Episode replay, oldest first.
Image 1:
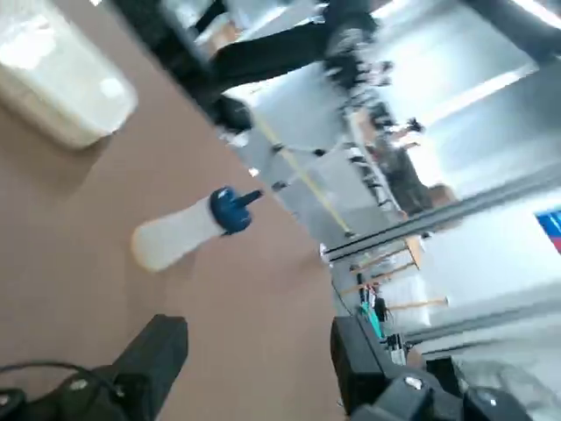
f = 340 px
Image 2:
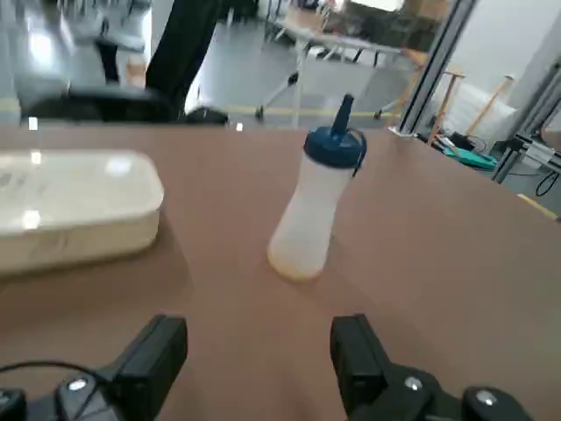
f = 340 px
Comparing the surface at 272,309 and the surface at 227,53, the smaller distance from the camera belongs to the surface at 272,309.
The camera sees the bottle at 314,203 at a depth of 33 centimeters.
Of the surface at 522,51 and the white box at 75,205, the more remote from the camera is the surface at 522,51.
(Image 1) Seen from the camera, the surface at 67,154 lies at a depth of 43 centimeters.
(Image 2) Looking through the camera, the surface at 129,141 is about 54 centimeters away.
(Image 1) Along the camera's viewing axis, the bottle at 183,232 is 43 centimeters out.
